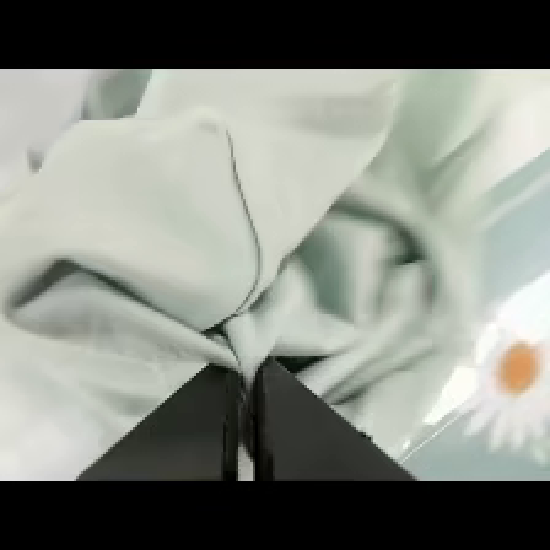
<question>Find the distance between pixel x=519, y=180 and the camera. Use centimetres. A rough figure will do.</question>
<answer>42 centimeters.</answer>
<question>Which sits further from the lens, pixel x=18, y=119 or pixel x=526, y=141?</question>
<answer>Pixel x=526, y=141.</answer>
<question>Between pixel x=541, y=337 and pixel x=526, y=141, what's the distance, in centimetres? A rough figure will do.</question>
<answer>15 centimeters.</answer>
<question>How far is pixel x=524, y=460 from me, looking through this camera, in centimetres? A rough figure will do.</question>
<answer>47 centimeters.</answer>
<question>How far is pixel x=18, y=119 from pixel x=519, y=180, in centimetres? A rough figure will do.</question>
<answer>33 centimeters.</answer>
